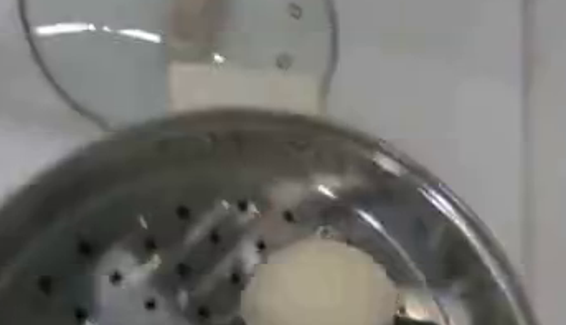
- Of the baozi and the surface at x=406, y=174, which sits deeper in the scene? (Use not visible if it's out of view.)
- The surface at x=406, y=174
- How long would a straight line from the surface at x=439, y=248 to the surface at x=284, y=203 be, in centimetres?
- 9.1 cm
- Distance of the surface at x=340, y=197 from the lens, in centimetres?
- 30.8 cm
